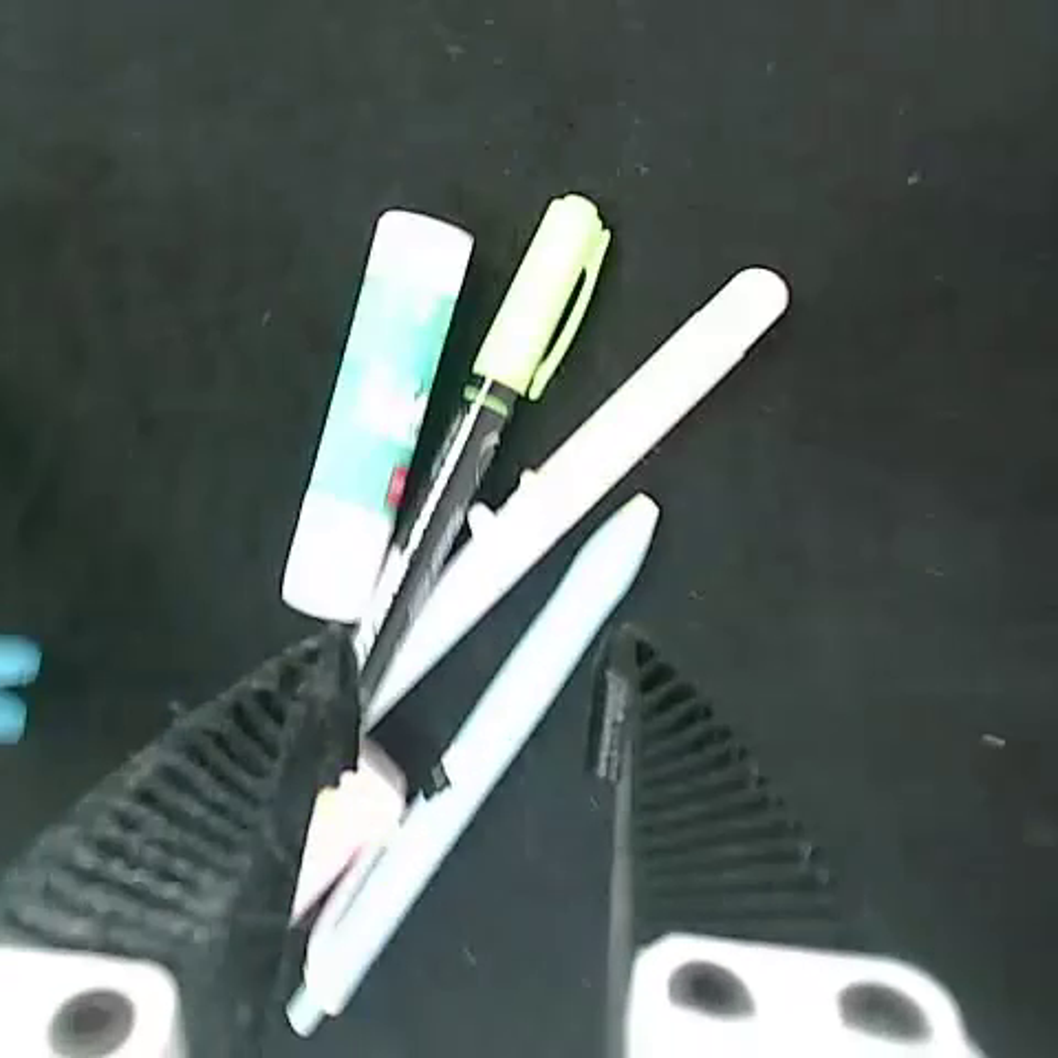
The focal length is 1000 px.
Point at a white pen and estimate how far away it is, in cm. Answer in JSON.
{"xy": [508, 706], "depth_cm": 21.8}
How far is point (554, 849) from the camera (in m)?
0.230
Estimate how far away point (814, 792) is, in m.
0.222
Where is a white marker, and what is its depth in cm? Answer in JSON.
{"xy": [631, 433], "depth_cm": 20.8}
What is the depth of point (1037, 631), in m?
0.212
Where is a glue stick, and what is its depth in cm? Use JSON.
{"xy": [378, 411], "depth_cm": 20.6}
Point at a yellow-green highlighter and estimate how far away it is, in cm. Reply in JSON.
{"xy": [541, 300], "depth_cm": 20.4}
